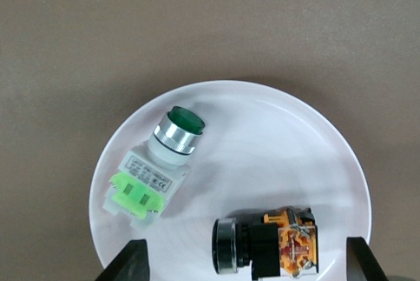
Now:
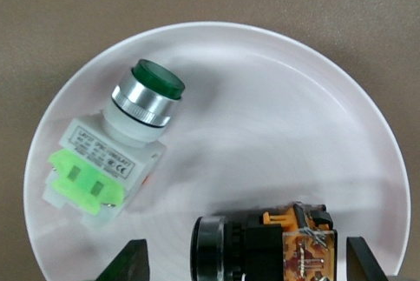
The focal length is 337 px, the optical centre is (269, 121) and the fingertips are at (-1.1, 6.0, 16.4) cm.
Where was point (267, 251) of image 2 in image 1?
[267, 242]
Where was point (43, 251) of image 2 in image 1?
[101, 247]
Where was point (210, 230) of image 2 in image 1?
[225, 228]
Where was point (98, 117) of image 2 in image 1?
[145, 148]
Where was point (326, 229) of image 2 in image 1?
[310, 225]
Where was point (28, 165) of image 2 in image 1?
[93, 183]
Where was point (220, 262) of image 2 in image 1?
[234, 251]
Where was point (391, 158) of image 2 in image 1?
[356, 173]
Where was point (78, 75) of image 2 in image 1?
[131, 118]
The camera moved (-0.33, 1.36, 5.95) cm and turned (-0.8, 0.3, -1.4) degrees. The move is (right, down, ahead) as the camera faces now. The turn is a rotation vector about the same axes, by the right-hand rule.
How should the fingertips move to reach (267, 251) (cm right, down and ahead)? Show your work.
Same point in image 1: (267, 242)
Lens distortion: small, but the parallax is too slight for a reliable depth
Depth by eye ≈ 15.3 cm
Right of the camera = (x − centre x) × depth ÷ focal length = (267 − 269) × 15.3 ÷ 337 = -0.1 cm
Down from the camera = (y − centre y) × depth ÷ focal length = (251 − 121) × 15.3 ÷ 337 = 5.9 cm
From the fingertips = (right, down, depth) − fingertips = (-0.1, 5.9, 15.3) − (-1.1, 6.0, 16.4) = (1.0, -0.1, -1.1) cm
Between the fingers? yes
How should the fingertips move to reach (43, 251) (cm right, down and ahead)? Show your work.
Same point in image 1: (101, 247)
Lens distortion: small
Without the rotation = (101, 247) rotated by (0.8, -0.3, 1.4) degrees = (97, 238)
Parallax in x = 97 − 43 = 54 px
Pixels from centre = 97 − 269 = -172 px
Depth = (focal length × move right − pixels from centre × move ahead) ÷ parallax = (337 × (-0.33) − (-172) × 5.95) ÷ 54 = (-111.21 − (-1023.4)) ÷ 54 = 912.19 ÷ 54 = 16.9 cm
Right of the camera ≈ -11.5 cm
Down from the camera ≈ 6.6 cm
From the fingertips = (right, down, depth) − fingertips = (-11.5, 6.6, 16.9) − (-1.1, 6.0, 16.4) = (-10.4, 0.6, 0.5) cm
Between the fingers? no
